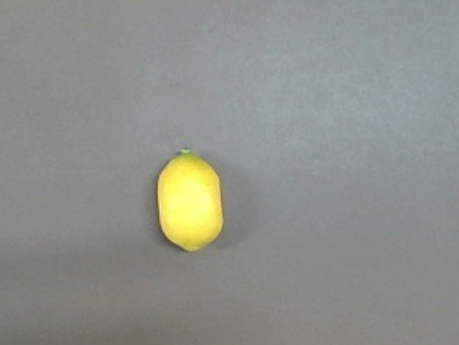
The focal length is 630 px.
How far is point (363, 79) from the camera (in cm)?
58.6
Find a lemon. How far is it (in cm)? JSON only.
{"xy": [189, 182], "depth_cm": 54.3}
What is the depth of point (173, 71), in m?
0.59
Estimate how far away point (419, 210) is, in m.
0.60
